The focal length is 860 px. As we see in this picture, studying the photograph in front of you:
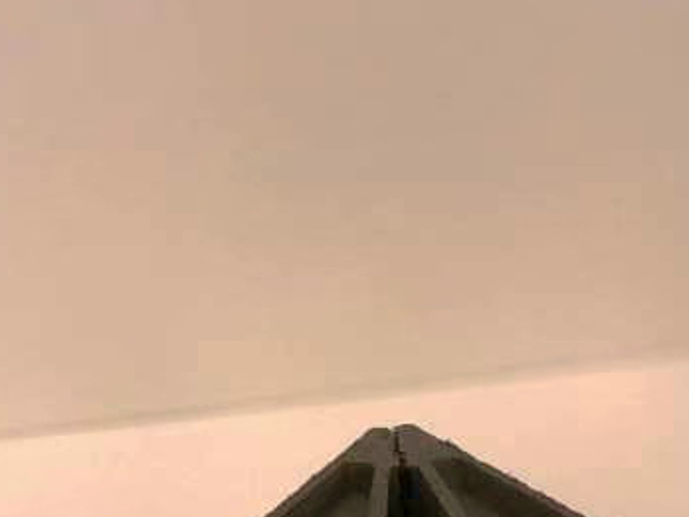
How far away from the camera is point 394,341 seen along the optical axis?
66.1 centimetres

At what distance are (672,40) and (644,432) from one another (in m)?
0.289

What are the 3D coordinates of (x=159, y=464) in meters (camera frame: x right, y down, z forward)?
(-0.135, 0.151, 0.616)

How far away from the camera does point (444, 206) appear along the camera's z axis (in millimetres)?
612

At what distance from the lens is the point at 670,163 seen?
2.062 ft

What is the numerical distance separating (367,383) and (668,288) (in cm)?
25.2

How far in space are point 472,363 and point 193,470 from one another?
0.235 meters

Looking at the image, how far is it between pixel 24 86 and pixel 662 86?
41.8cm

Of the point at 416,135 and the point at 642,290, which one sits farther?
the point at 642,290

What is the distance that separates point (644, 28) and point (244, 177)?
281 millimetres

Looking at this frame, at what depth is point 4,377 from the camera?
614mm

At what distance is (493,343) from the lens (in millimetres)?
681

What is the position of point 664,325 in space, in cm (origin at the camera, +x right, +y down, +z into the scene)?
(26.3, 5.6, 70.4)

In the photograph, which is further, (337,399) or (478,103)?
(337,399)

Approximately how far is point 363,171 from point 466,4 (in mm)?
125

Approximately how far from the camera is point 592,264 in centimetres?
66.0

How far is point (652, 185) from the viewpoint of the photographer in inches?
24.97

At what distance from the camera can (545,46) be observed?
1.859 ft

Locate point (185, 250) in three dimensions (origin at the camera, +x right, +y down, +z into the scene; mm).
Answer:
(-109, -5, 591)

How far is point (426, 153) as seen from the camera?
23.18 inches
